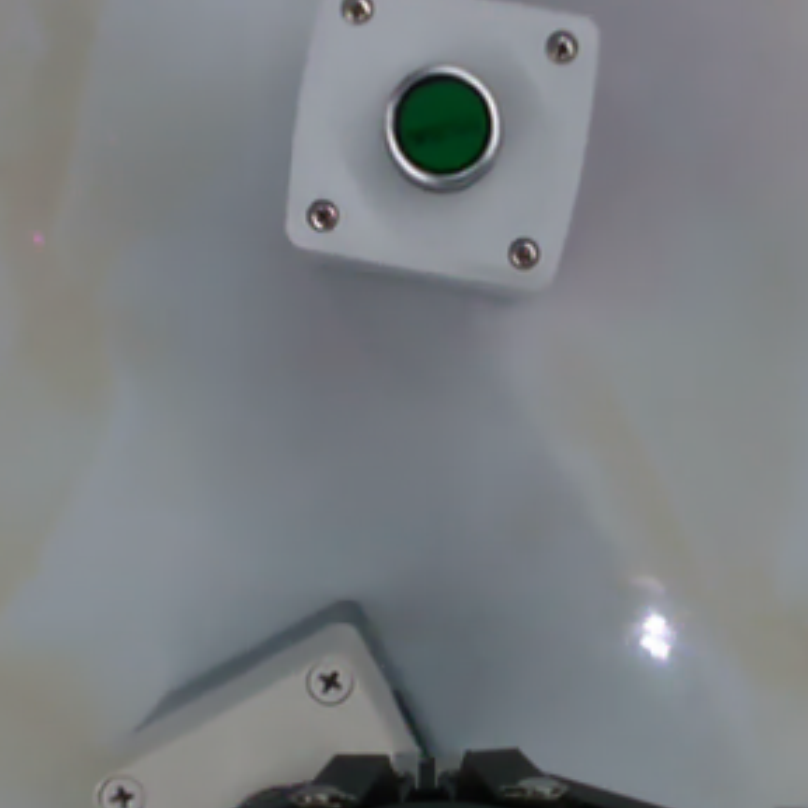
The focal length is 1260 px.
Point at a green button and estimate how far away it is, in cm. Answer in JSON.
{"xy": [441, 122], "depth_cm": 31.3}
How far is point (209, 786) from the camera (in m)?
0.325
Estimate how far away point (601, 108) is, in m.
0.397
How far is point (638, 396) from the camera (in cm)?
40.4
